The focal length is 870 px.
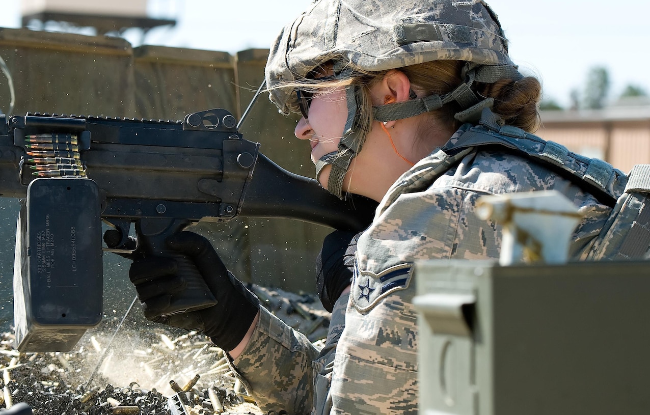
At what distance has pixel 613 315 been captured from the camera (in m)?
1.18

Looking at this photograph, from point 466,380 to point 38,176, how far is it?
1.97 metres

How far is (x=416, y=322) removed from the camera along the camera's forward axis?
87.4 inches

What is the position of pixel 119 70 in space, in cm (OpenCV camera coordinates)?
(-117, -79, 495)

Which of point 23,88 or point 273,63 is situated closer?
point 273,63

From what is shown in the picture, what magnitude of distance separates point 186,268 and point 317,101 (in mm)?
755

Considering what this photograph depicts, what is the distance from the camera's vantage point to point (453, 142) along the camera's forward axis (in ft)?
8.11

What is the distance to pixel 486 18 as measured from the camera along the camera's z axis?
2773 millimetres

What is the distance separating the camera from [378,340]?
223 centimetres

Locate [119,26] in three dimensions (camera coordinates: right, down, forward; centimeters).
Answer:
(-537, -474, 2260)

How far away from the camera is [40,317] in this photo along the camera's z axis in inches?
97.4

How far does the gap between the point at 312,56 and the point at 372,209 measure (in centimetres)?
69

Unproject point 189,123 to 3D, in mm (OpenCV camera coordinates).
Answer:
(-477, -297, 3067)

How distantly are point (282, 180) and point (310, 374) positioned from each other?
771 millimetres

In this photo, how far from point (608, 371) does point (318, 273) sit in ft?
6.61

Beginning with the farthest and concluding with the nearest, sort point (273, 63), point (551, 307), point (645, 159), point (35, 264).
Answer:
point (645, 159) → point (273, 63) → point (35, 264) → point (551, 307)

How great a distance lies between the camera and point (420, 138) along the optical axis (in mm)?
2753

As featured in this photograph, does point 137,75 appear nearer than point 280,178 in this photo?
No

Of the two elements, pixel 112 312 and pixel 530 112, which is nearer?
pixel 530 112

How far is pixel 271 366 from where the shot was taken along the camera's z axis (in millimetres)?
3234

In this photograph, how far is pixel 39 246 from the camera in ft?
8.28

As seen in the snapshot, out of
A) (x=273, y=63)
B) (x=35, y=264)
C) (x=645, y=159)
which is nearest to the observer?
(x=35, y=264)

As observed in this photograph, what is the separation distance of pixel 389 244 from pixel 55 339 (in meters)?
1.05
